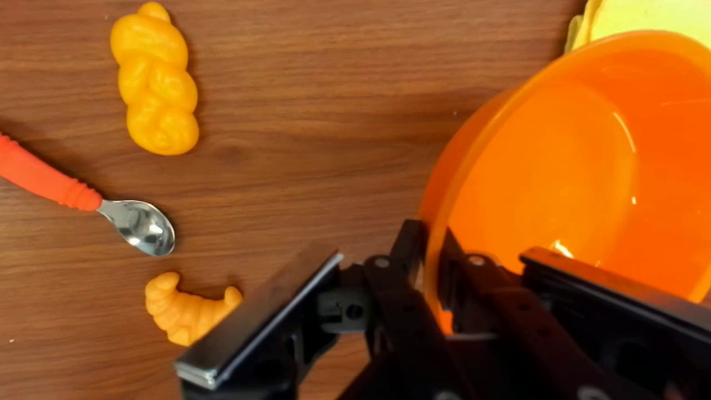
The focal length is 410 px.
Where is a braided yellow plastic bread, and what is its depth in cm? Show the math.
Position in the image: (149, 48)
Edges: (119, 88), (188, 73)
Span in the image = sqrt((188 - 119)^2 + (88 - 73)^2) = 71 px
True span: about 3.6 cm
Depth = focal length * true span / span in the image = 410 * 3.6 / 71 = 20.8 cm
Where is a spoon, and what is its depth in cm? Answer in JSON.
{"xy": [141, 224], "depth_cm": 26.2}
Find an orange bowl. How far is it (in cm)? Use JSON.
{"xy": [571, 174], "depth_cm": 20.8}
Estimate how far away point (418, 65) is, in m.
0.246
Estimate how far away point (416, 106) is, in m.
0.256
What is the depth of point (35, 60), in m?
0.227
